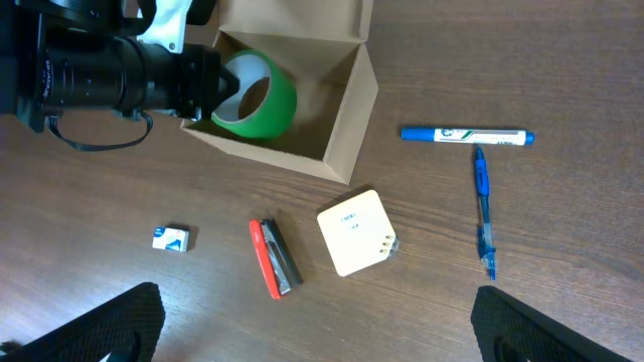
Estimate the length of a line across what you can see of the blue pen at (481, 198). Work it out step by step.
Physical size ≈ 14.1 cm
Opposite edges: (476, 148), (489, 276)
Apparent size = sqrt((489 - 476)^2 + (276 - 148)^2) = 129 px
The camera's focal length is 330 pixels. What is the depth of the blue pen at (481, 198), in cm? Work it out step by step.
Distance = focal length * physical size / apparent size = 330 * 14.1 / 129 = 36.1 cm
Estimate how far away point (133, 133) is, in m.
0.56
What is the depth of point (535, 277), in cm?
32.9
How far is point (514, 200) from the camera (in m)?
0.35
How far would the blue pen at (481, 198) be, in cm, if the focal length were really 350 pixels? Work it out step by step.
Distance = focal length * physical size / apparent size = 350 * 14.1 / 129 = 38.3 cm
